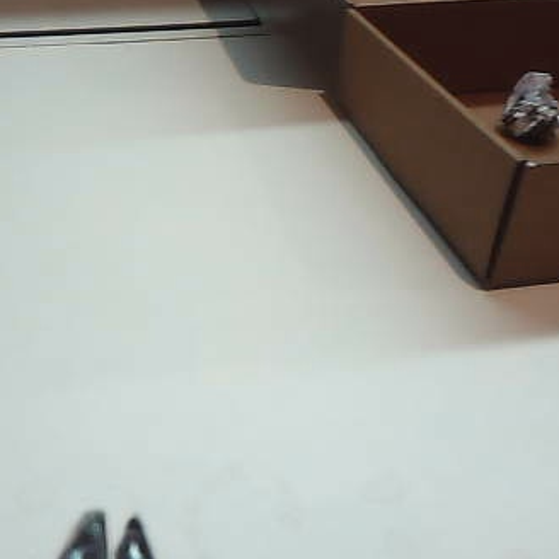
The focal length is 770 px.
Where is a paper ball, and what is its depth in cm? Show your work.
Location: (530, 108)
Endpoints: (521, 140), (553, 76)
Size in pixels = sqrt((553 - 521)^2 + (140 - 76)^2) = 72 px
Physical size: about 4.1 cm
Depth = focal length * physical size / size in pixels = 770 * 4.1 / 72 = 43.8 cm
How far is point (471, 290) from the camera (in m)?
0.337
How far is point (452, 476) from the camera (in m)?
0.258
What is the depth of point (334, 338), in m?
0.312
